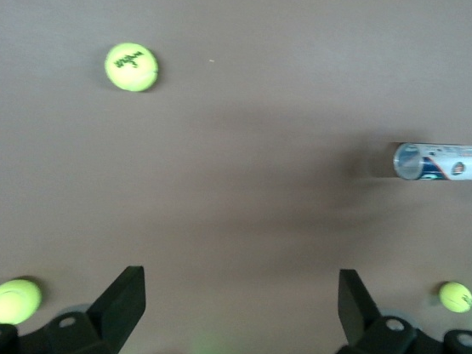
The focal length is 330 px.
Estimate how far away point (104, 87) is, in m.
0.508
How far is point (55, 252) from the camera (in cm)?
54.8
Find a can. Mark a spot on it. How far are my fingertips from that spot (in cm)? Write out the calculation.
Where the fingertips would meet: pixel (242, 287), depth ≈ 16.4 cm
Can: pixel (416, 161), depth ≈ 54.9 cm
Ahead = object depth - fingertip depth = 54.9 - 16.4 = 38.5 cm
Right of the fingertips ≈ 26.7 cm
Down from the fingertips ≈ -6.5 cm
Straight-line distance = √(ahead² + right² + down²) = √(38.5² + 26.7² + (-6.5)²) = 47.3 cm
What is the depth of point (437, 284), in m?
0.818
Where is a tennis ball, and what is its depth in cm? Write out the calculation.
Pixel: (130, 65)
Edge pixels: (106, 61), (156, 72)
Size in pixels = √((156 - 106)² + (72 - 61)²) = 51 px
Physical size ≈ 6.9 cm
Distance = focal length · physical size / size in pixels = 330 · 6.9 / 51 = 44.6 cm
